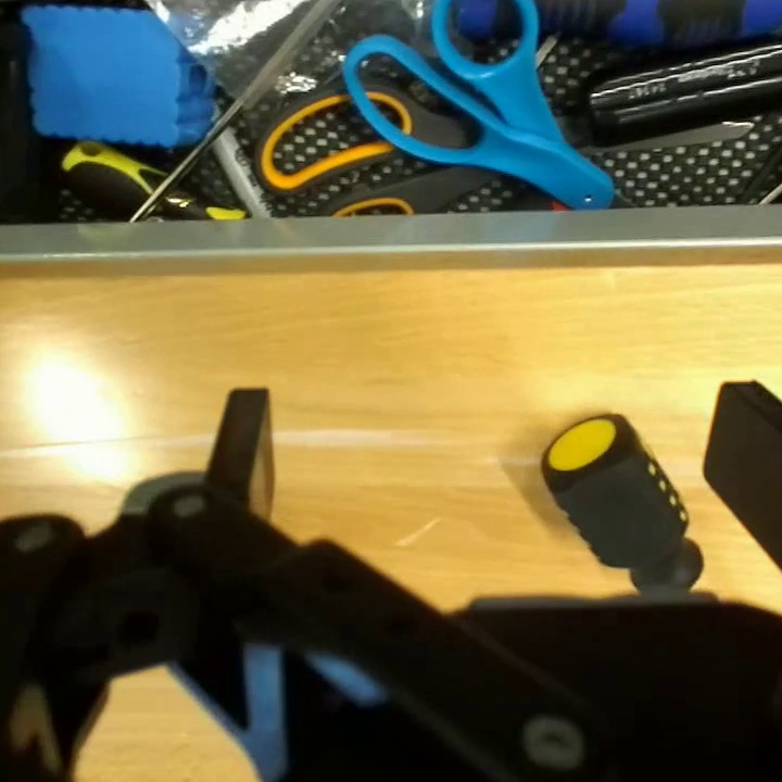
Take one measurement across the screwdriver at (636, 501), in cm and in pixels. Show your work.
Real span ≈ 3.6 cm
Edge pixels: (584, 539), (669, 479)
Span in pixels = √((669 − 584)² + (539 − 479)²) = 104 px
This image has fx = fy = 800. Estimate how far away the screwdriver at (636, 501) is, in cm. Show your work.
Depth = focal length × real span / span in pixels = 800 × 3.6 / 104 = 27.7 cm
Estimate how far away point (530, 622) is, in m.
0.091
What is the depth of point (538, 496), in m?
0.289
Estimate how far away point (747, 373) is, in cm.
27.0
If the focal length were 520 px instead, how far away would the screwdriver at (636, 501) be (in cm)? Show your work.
Depth = focal length × real span / span in pixels = 520 × 3.6 / 104 = 18.0 cm
